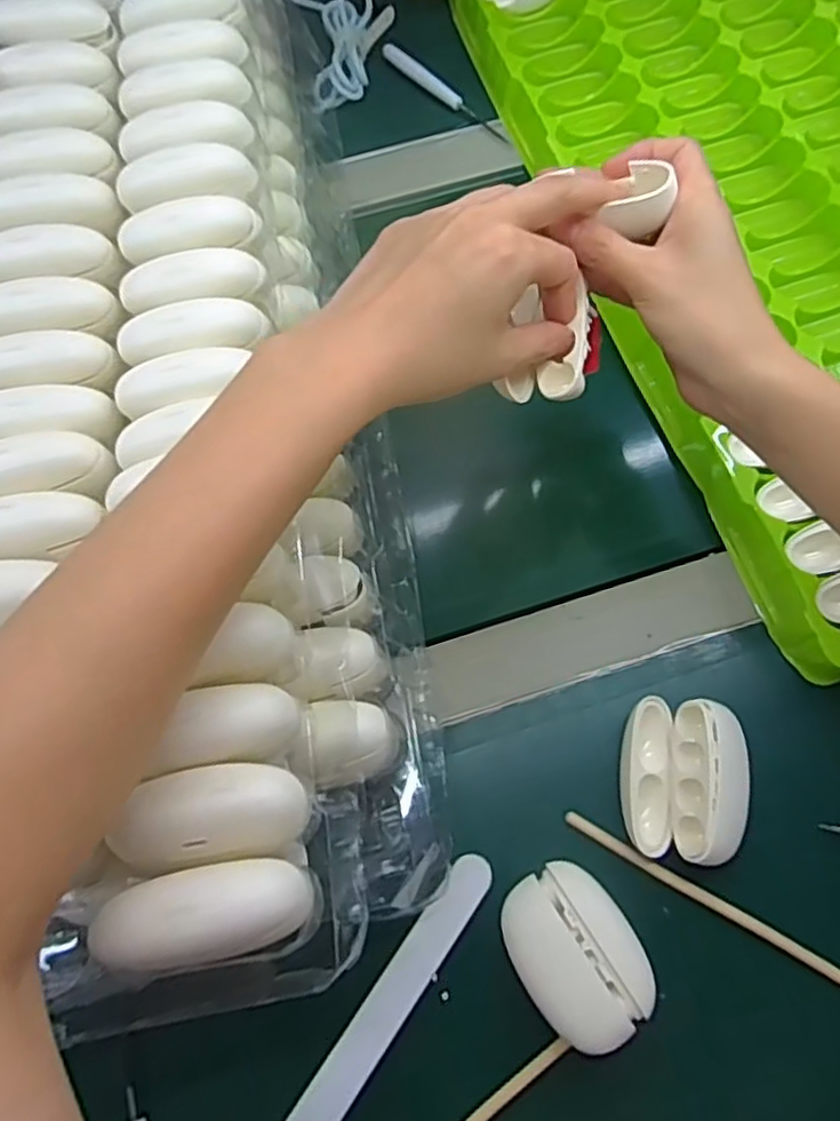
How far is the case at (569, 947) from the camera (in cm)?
31.4
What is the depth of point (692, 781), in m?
0.323
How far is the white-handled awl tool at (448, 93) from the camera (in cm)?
53.1
